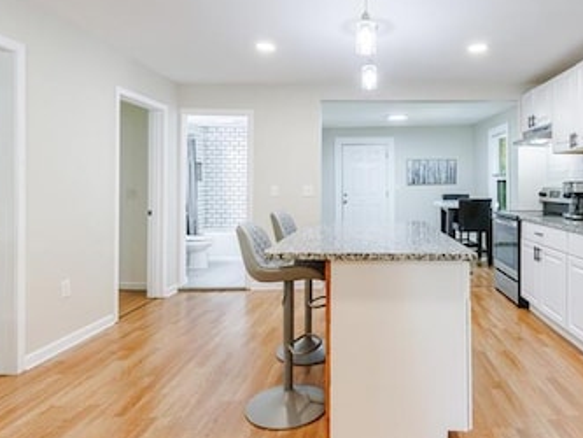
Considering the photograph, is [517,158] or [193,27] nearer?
[193,27]

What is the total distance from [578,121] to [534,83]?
1502mm

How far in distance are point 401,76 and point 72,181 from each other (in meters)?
3.16

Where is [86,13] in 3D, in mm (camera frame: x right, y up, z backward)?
(-1357, 1419, -3229)

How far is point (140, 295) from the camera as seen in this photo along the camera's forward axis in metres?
5.37

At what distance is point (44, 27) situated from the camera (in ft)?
10.7

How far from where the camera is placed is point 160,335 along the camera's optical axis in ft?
12.7

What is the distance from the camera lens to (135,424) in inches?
97.5

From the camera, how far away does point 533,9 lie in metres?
2.64

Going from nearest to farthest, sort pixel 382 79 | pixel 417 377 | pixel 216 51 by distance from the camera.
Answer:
pixel 417 377, pixel 216 51, pixel 382 79

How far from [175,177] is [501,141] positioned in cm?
488

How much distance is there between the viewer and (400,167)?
844 centimetres

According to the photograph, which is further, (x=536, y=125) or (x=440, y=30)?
(x=536, y=125)

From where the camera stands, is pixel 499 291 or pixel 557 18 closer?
pixel 557 18

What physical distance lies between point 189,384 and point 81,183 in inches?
70.7

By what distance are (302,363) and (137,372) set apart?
1031mm

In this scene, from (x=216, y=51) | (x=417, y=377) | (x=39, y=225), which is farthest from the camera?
(x=216, y=51)

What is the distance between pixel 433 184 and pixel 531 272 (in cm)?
475

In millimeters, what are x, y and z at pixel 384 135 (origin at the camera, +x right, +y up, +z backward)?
(1844, 1636, -8461)

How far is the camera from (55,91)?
3402 mm

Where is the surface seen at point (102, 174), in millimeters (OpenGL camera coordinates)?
(-1496, 393, -3985)

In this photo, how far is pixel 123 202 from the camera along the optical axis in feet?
18.1

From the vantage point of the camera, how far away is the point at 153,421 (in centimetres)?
250
